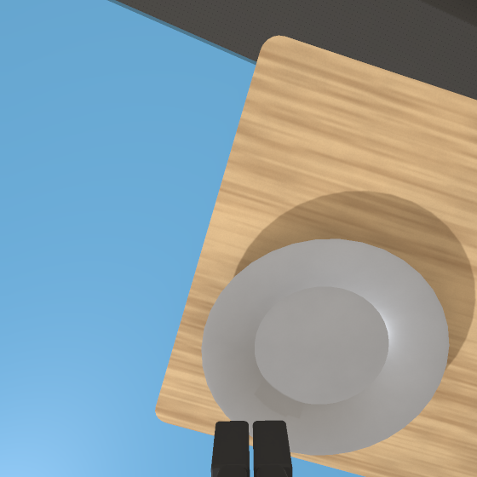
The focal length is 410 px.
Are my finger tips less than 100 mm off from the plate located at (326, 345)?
no
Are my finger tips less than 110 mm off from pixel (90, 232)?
no
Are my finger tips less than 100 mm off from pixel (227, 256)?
no
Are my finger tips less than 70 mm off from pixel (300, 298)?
no
